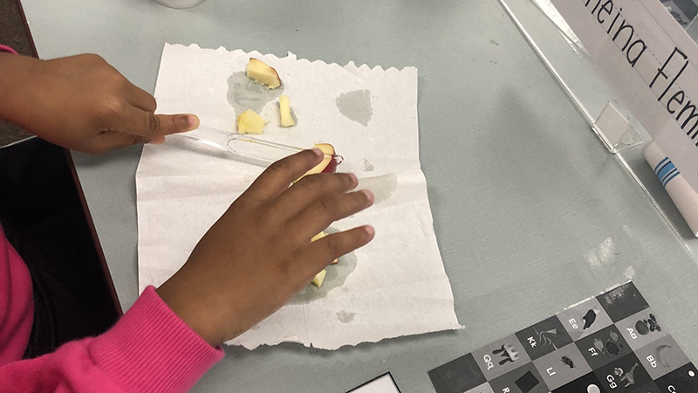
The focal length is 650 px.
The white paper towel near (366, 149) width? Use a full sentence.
The white paper towel near (366, 149) is roughly 23 cm across.
